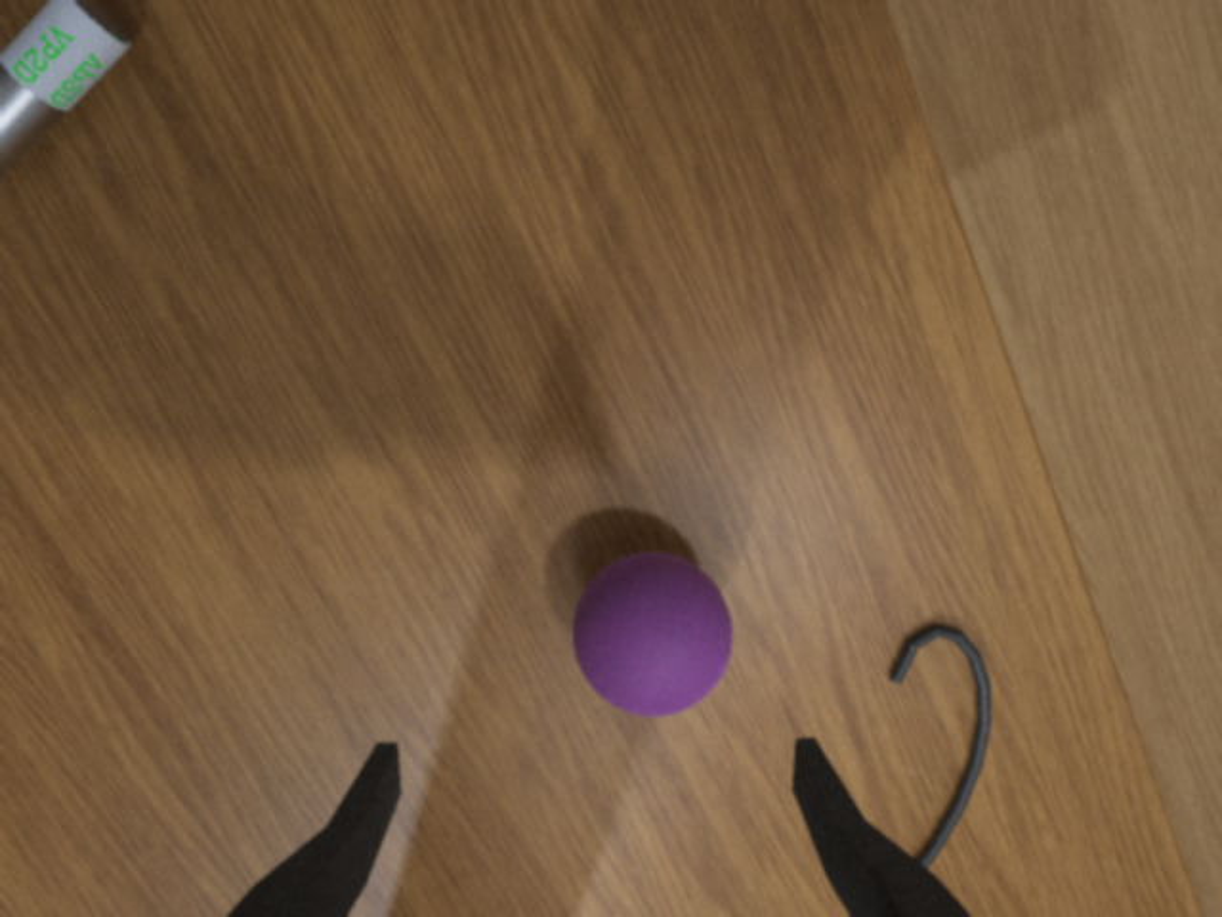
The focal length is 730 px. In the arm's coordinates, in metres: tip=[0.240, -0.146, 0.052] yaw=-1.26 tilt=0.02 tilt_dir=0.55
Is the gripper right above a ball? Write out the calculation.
Ball: pixel (652, 633)
Spot straight below the gripper: (598, 601)
Gap right in the picture: about 0.017 m
Gap up in the picture: about -0.006 m
Picture right, in the arm's axes = (cos(yaw), sin(yaw)) = (cos(-1.26), sin(-1.26)) = (0.306, -0.952)
Picture up, in the arm's axes = (-sin(yaw), cos(yaw)) = (0.952, 0.306)
Move = gap right * picture right + gap up * picture up = 0.017 * (0.306, -0.952) + (-0.006) * (0.952, 0.306) = (-0.001, -0.018) m
Goal = tip + move = (0.240, -0.146) + (-0.001, -0.018) = (0.239, -0.164) m
Distance to move = sqrt((-0.001)^2 + (-0.018)^2) = 0.018 m
Lined up (within 0.02 m)? 0.018 < 0.02, so yes
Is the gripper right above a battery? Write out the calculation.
Battery: pixel (52, 71)
Spot straight below the gripper: (598, 601)
Gap right in the picture: about -0.172 m
Gap up in the picture: about 0.169 m
Picture right, in the arm's axes = (cos(yaw), sin(yaw)) = (cos(-1.26), sin(-1.26)) = (0.306, -0.952)
Picture up, in the arm's axes = (-sin(yaw), cos(yaw)) = (0.952, 0.306)
Move = gap right * picture right + gap up * picture up = -0.172 * (0.306, -0.952) + 0.169 * (0.952, 0.306) = (0.108, 0.215) m
Goal = tip + move = (0.240, -0.146) + (0.108, 0.215) = (0.348, 0.069) m
Distance to move = sqrt(0.108^2 + 0.215^2) = 0.241 m
Lined up (within 0.02 m)? 0.241 >= 0.02, so no
